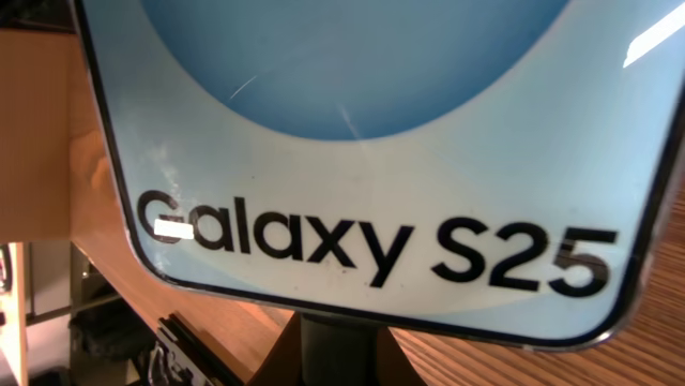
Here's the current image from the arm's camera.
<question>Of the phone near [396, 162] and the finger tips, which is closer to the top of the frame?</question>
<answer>The phone near [396, 162]</answer>
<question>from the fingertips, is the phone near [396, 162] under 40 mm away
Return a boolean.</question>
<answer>False</answer>
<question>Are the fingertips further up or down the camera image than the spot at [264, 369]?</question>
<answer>Up</answer>
